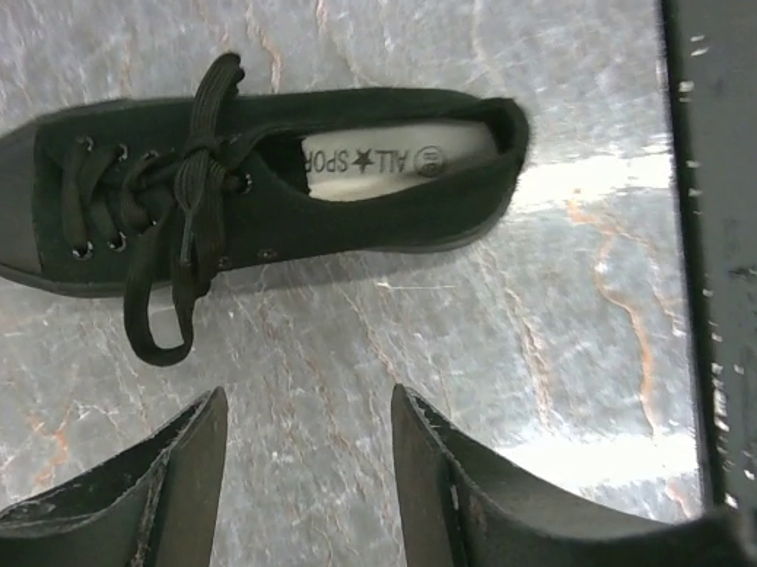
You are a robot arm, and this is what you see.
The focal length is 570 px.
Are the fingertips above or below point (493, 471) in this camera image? above
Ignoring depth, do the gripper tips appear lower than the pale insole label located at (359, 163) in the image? yep
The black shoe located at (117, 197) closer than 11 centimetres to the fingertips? nope
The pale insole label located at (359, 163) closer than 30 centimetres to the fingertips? yep
